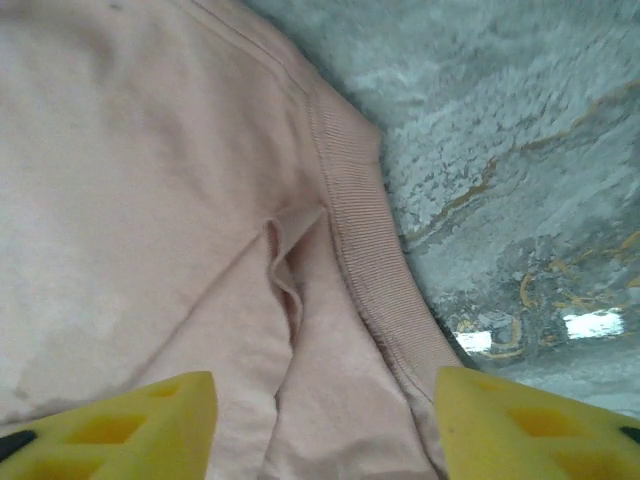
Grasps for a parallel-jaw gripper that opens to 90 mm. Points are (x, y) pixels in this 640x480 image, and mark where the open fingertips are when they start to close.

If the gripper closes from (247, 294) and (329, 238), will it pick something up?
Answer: Yes

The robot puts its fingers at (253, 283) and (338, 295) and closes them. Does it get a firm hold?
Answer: Yes

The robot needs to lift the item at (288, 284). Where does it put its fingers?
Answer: [[267, 290], [324, 286]]

